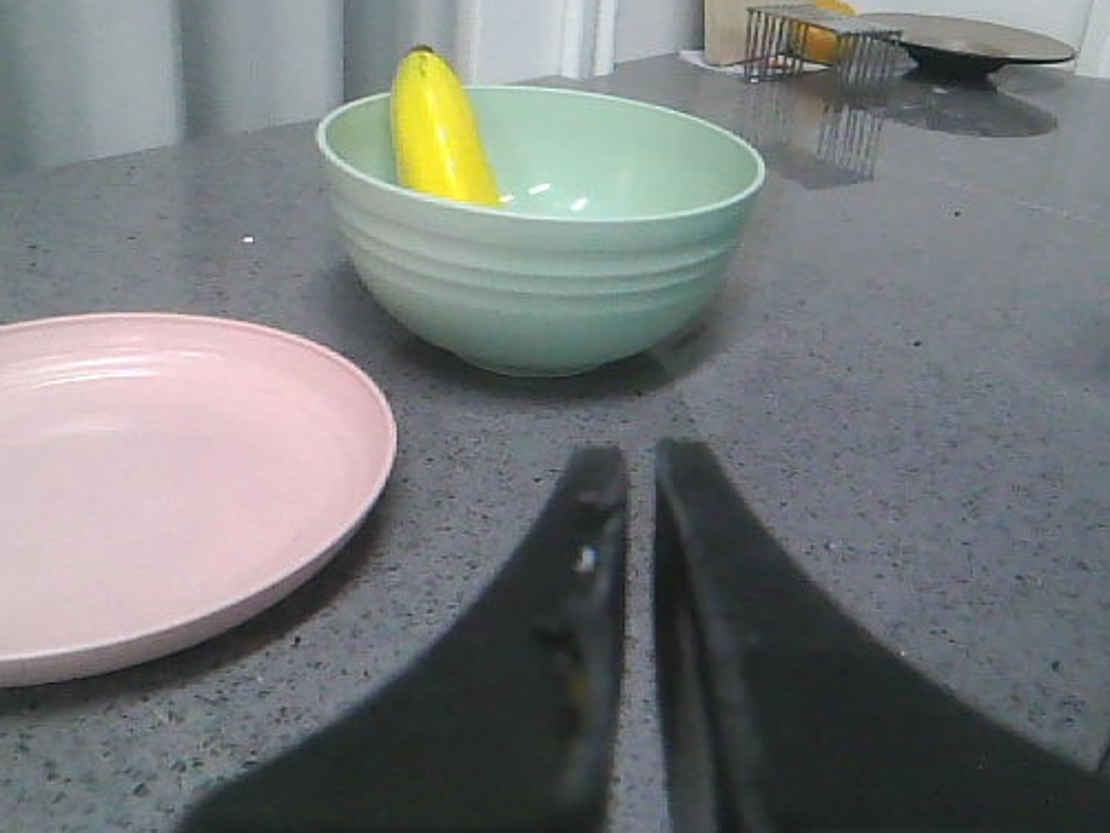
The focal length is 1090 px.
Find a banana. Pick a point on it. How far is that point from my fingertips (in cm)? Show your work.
Where the fingertips would meet: at (635, 574), depth ~ 11.6 cm
Banana: at (439, 142), depth ~ 49.8 cm
Forward = object depth - fingertip depth = 49.8 - 11.6 = 38.2 cm
Right of the fingertips ~ -9.1 cm
Down from the fingertips ~ -8.8 cm
Total distance = sqrt(forward**2 + right**2 + down**2) = sqrt(38.2**2 + (-9.1)**2 + (-8.8)**2) = 40.2 cm
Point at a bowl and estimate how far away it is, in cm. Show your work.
Location: (605, 251)
Edges: (342, 231), (741, 231)
Span in pixels = 741 - 342 = 399 px
Real span ~ 16.1 cm
Depth = focal length * real span / span in pixels = 1090 * 16.1 / 399 = 44.0 cm
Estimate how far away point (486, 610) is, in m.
0.078
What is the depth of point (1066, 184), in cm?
88.1
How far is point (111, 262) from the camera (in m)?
0.548
